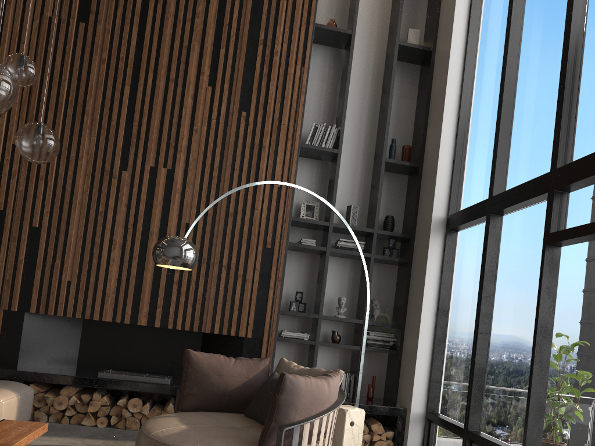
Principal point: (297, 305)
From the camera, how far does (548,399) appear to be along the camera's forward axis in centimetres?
552

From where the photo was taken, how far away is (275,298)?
532 cm

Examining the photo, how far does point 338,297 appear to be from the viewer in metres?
5.93

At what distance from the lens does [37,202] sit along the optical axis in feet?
16.3

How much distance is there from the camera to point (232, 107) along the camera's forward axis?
529 cm

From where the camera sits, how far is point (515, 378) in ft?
13.1

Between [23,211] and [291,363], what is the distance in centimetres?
305

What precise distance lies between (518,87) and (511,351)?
2331 millimetres

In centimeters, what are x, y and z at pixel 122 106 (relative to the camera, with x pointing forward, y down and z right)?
(510, -200, -175)

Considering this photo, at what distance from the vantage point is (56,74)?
16.4 feet

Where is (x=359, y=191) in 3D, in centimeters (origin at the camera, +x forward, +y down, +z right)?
(600, -134, 73)

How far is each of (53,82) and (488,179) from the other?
4.32 m

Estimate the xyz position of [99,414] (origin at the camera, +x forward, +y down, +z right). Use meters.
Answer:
(4.86, 1.04, -1.90)

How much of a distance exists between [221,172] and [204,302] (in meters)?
1.36

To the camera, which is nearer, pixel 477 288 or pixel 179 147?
pixel 477 288

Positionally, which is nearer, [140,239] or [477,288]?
[477,288]

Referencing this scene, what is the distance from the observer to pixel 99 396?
487 centimetres

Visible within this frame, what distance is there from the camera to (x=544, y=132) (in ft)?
13.1

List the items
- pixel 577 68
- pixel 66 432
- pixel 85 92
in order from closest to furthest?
pixel 577 68 < pixel 66 432 < pixel 85 92

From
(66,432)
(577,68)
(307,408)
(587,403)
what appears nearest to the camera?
(307,408)

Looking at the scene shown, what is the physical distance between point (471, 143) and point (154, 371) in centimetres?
414

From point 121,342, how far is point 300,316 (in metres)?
1.97

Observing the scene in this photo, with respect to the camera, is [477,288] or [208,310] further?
[208,310]
